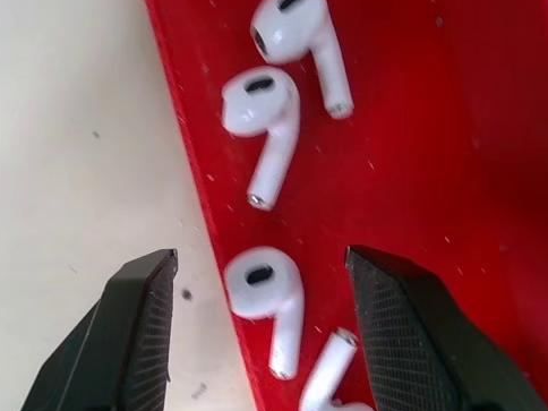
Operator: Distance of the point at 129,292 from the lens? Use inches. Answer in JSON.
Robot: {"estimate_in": 3}
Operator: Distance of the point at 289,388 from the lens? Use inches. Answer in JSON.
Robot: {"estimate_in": 5}
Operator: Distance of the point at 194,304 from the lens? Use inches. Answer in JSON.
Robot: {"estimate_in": 5}
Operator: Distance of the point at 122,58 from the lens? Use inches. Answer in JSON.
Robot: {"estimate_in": 5}
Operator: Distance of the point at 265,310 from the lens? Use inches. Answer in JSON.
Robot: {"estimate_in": 4}
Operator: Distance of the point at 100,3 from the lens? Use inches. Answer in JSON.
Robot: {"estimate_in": 5}
